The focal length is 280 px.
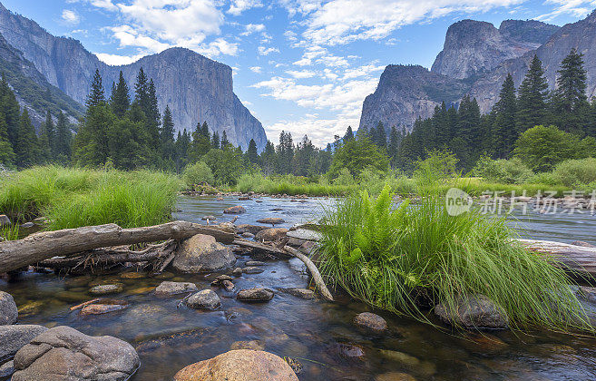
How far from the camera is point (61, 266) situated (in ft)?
14.1

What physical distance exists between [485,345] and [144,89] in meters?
77.9

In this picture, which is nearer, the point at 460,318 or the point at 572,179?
the point at 460,318

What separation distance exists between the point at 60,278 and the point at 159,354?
2910mm

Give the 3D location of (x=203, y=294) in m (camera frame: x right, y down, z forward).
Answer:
(-1.21, 1.32, 3.46)

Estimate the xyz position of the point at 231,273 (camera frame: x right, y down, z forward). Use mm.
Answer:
(-1156, 1439, 4743)

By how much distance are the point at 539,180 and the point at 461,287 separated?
3320 centimetres

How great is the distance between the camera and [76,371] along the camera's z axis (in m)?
1.84

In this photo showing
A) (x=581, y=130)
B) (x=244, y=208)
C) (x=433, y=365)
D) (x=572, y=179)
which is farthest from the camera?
(x=581, y=130)

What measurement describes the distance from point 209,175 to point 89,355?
37.0 metres

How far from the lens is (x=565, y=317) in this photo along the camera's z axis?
10.7 ft

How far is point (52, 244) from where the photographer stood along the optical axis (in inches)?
140

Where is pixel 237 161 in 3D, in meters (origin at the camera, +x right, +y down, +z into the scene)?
(-11.15, -5.20, 50.59)

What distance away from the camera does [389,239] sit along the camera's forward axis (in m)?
3.83

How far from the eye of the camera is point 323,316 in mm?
3359

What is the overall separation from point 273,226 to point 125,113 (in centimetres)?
5326

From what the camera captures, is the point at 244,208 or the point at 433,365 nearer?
the point at 433,365

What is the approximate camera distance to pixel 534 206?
60.5ft

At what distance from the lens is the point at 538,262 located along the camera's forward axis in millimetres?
3360

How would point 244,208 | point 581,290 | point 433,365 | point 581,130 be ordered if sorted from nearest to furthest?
point 433,365 → point 581,290 → point 244,208 → point 581,130

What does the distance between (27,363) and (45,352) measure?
4.2 inches

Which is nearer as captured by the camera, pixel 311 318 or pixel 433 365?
pixel 433 365

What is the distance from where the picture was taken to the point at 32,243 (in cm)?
343
